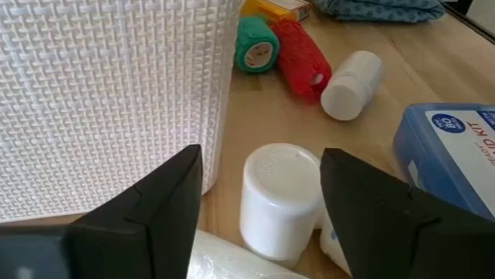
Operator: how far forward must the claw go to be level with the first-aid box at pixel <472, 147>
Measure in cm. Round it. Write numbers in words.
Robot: Nine centimetres
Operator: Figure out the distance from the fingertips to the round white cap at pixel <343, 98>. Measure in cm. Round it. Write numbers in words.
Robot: Nineteen centimetres
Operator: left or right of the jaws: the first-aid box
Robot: Right
